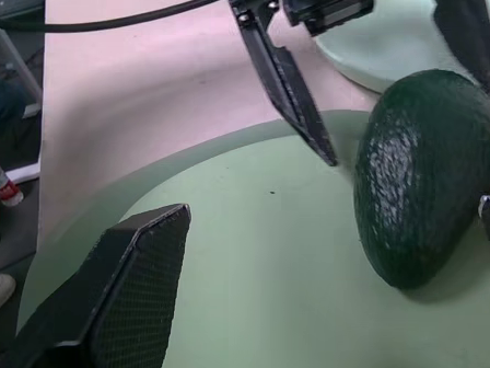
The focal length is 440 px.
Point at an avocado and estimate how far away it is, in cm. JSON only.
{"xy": [428, 151], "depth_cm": 15.6}
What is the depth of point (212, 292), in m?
0.180
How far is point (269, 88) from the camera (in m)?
0.182
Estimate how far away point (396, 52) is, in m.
0.289
